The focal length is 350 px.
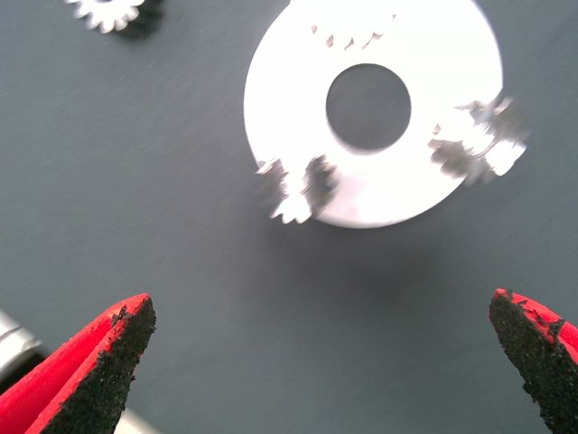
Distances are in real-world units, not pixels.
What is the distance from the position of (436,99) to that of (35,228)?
11.29 inches

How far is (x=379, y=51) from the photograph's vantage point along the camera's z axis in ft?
0.631

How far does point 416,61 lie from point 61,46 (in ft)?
0.715

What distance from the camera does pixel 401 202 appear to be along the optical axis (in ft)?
0.681

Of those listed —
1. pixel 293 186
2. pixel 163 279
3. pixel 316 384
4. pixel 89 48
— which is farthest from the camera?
pixel 316 384

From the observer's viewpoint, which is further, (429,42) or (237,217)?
(237,217)

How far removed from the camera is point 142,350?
0.088 m

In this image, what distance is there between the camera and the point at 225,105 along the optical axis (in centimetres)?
22.3

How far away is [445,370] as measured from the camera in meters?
0.267

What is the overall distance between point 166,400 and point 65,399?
272 mm

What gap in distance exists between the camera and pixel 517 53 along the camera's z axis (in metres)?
0.197

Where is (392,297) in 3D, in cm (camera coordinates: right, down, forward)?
(7.0, 6.1, 24.8)

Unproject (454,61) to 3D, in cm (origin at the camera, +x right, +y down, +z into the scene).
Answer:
(8.7, -8.2, 18.7)

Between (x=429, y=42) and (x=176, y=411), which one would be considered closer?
(x=429, y=42)

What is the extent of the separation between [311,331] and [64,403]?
21.8cm

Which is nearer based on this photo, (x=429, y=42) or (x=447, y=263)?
(x=429, y=42)

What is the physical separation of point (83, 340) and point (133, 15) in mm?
198

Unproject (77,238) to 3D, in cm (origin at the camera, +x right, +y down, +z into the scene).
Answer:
(-16.0, 1.9, 25.3)

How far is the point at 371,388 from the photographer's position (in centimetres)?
27.6

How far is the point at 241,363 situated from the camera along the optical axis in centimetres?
27.7

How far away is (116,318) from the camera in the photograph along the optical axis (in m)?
0.081

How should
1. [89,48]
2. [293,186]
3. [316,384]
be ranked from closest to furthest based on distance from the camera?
[293,186] < [89,48] < [316,384]
